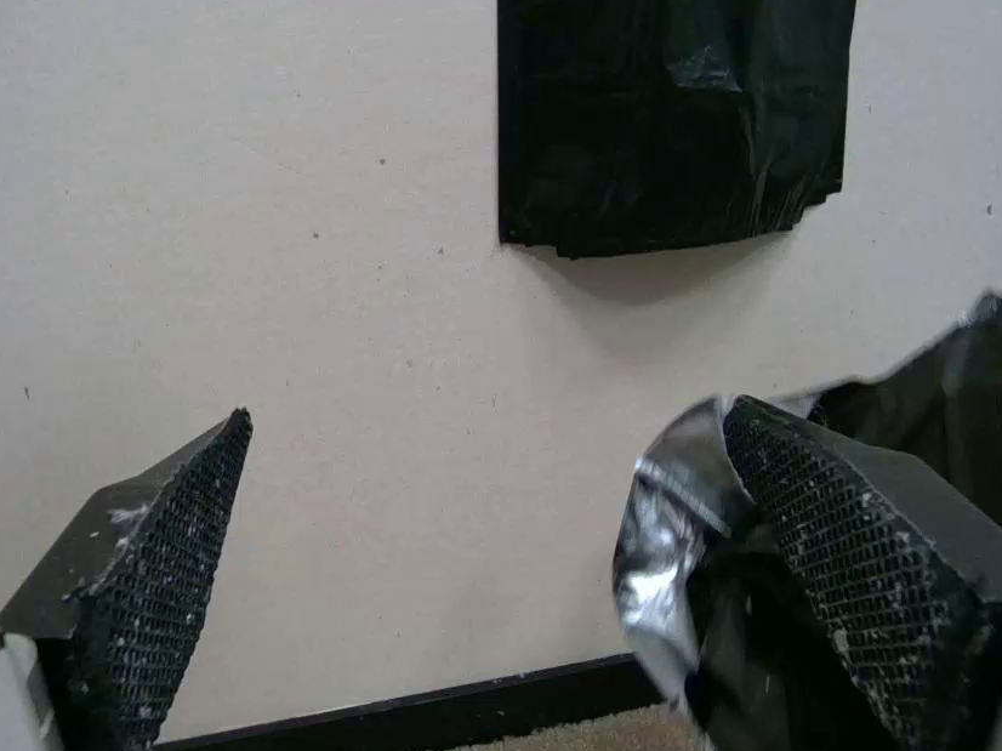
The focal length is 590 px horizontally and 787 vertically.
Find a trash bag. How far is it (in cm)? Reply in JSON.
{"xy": [673, 61], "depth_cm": 45.4}
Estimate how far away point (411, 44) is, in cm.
47.8
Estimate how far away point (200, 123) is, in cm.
47.6
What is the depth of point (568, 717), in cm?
64.1
